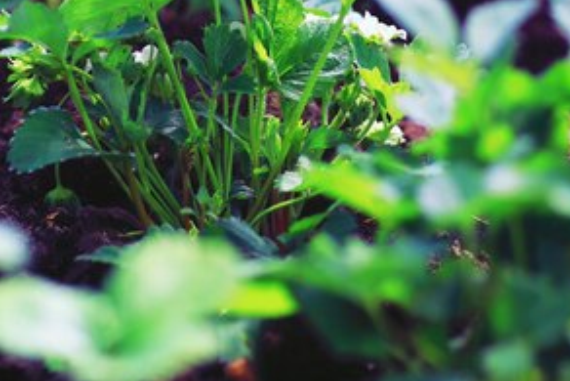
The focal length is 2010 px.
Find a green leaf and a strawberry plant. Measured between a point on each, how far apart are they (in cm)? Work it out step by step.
Green leaf: pixel (120, 315), depth ≈ 55.5 cm
Strawberry plant: pixel (243, 47), depth ≈ 74.3 cm
Difference across the image ≈ 9.4 cm
Depth difference = 74.3 − 55.5 = 18.8 cm
Straight-line distance = √(difference across the image² + depth difference²) = √(9.4² + 18.8²) = 21.0 cm
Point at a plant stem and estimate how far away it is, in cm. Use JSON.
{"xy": [299, 110], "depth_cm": 72.8}
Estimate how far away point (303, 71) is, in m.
0.75
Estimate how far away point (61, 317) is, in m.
0.56
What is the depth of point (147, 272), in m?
0.55
